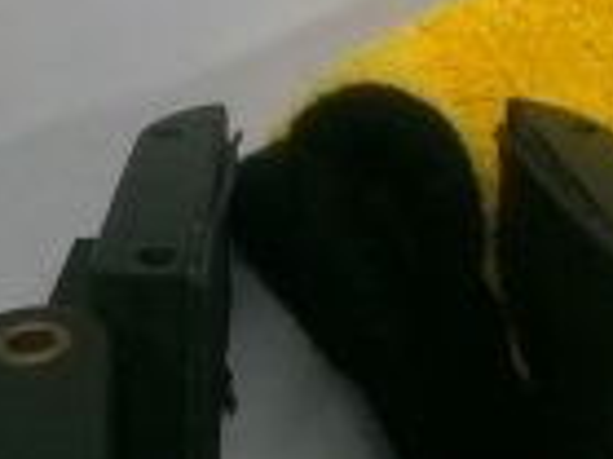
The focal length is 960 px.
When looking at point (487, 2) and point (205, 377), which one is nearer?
point (205, 377)

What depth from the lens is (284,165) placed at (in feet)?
0.311

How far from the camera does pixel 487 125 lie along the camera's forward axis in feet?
0.308

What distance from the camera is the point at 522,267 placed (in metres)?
0.086

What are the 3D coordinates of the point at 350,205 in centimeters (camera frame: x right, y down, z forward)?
(0.4, -0.2, 9.1)

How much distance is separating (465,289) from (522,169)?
13 millimetres

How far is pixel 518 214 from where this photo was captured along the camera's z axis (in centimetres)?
8.6

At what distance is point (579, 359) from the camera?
0.078 meters

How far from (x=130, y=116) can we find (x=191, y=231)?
0.047 metres

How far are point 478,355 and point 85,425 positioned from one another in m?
0.040

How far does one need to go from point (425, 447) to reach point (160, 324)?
1.16 inches

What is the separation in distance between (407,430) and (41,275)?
0.046m

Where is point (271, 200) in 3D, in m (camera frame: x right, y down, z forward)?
(-0.004, -0.003, 0.096)

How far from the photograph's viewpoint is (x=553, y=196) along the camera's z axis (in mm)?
80

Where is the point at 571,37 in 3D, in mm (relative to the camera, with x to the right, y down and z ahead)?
(28, -20, 101)

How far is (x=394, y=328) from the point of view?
0.292 ft

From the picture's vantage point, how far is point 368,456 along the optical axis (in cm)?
11.1

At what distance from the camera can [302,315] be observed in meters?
0.101
